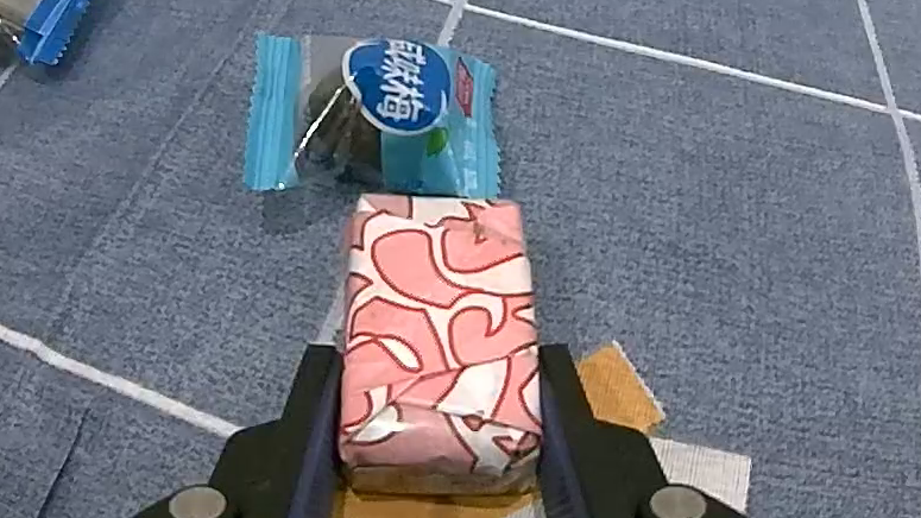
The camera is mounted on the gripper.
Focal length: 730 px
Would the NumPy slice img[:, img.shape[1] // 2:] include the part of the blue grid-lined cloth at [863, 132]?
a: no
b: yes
b: yes
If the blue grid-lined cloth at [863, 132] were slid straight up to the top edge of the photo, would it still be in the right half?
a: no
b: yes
b: yes
